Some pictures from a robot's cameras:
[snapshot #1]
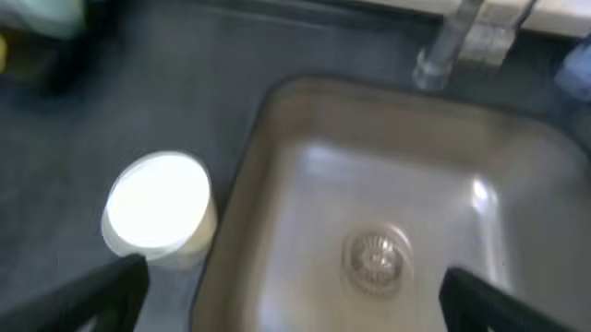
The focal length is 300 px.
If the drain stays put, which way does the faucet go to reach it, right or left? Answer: left
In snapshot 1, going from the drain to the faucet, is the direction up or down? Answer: up
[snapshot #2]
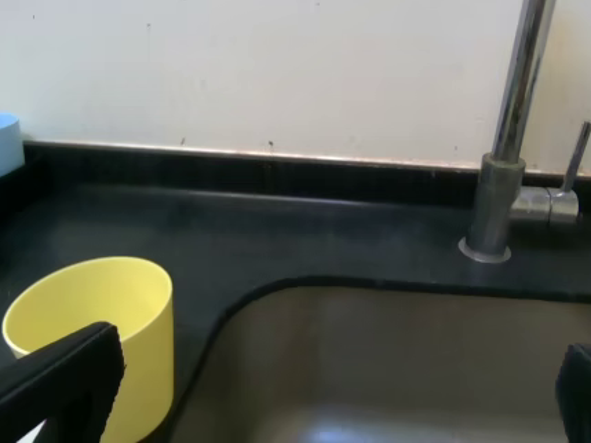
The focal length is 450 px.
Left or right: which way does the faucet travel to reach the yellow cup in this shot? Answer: left
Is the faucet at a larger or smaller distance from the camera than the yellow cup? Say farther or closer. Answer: farther
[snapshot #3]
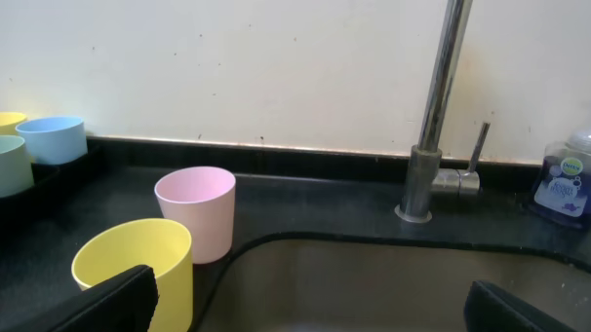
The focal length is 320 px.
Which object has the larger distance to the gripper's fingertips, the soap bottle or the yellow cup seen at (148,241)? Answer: the soap bottle
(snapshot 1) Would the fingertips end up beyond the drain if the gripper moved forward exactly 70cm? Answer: yes
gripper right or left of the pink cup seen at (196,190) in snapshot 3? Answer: right
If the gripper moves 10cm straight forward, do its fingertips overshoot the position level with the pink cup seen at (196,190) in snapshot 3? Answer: no
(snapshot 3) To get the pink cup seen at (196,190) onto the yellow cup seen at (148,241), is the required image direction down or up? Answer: down
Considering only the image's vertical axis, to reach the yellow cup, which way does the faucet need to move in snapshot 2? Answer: down
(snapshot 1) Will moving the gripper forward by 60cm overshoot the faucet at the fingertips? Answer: yes
